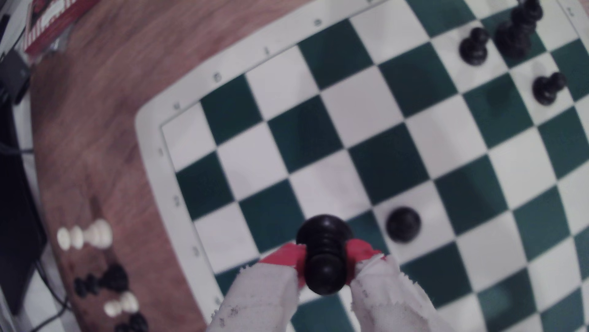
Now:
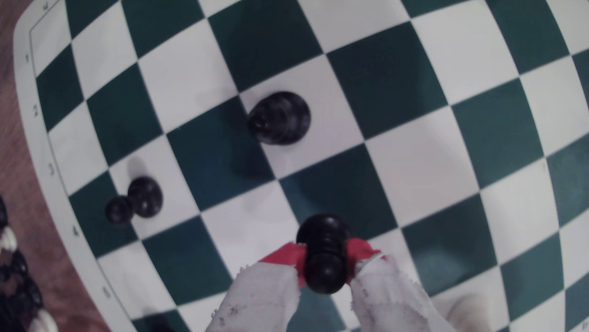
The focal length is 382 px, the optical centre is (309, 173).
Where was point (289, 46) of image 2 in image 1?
[407, 174]
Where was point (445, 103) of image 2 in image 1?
[508, 209]
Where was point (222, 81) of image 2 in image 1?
[360, 198]
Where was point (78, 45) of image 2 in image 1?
[224, 152]
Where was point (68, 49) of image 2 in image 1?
[213, 154]
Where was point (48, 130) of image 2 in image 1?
[193, 220]
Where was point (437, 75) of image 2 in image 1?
[503, 190]
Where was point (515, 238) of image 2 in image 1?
[551, 295]
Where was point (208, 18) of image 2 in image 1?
[347, 149]
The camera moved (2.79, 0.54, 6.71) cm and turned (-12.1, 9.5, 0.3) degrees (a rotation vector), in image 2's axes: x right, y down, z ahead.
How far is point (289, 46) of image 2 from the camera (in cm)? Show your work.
In image 1: (407, 174)
Lens distortion: too large to triangulate
Estimated depth ≈ 13.9 cm
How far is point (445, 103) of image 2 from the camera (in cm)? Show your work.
In image 1: (508, 209)
Lens distortion: too large to triangulate
Estimated depth ≈ 13.7 cm
